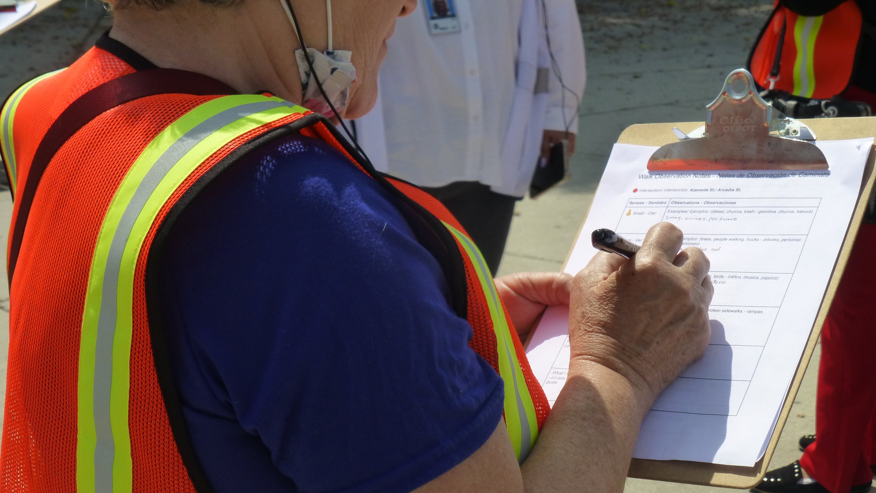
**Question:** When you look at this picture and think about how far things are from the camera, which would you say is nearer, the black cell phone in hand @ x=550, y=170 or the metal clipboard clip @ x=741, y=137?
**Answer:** It looks like the metal clipboard clip is nearer.

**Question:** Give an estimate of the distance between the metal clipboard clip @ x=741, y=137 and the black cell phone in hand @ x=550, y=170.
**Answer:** I'd say 76.1 centimetres.

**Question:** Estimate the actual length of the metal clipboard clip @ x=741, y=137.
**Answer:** That's around 14.5 centimetres.

